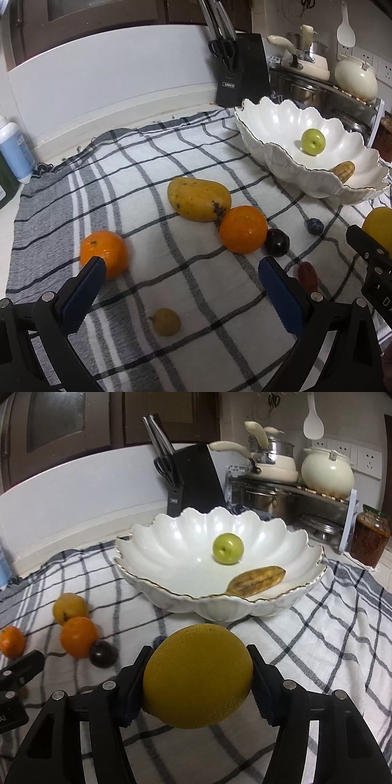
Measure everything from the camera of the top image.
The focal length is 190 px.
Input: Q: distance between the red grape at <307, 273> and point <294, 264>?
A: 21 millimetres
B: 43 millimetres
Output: A: 21 millimetres
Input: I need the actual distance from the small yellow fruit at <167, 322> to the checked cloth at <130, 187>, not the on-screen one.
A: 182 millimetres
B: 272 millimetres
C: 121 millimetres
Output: A: 182 millimetres
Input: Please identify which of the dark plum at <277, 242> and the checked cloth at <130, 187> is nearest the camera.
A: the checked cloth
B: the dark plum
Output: B: the dark plum
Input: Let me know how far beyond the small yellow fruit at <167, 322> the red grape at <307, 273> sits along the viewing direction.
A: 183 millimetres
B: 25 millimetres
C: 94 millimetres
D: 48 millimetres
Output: B: 25 millimetres
